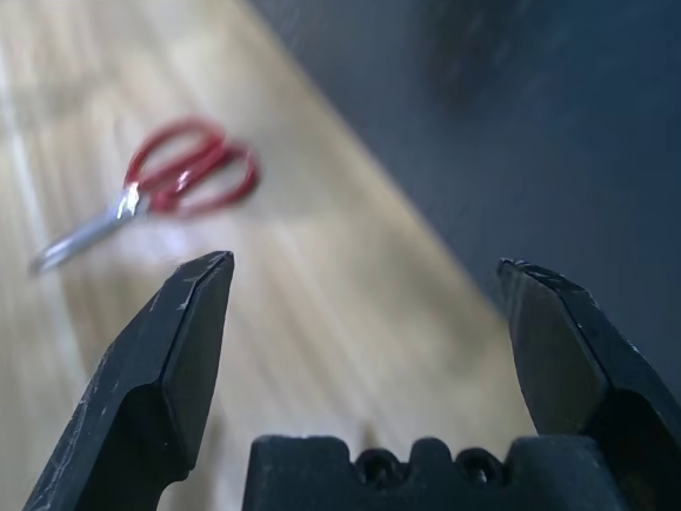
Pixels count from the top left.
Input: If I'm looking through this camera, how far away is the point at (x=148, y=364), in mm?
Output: 81 millimetres
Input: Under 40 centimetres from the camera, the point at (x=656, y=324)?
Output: Yes
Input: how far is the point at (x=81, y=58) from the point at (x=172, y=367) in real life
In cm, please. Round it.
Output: 44 centimetres
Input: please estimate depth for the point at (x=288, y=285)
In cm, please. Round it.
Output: 30 centimetres
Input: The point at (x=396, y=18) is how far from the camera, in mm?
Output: 280 millimetres
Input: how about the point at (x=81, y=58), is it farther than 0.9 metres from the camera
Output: No
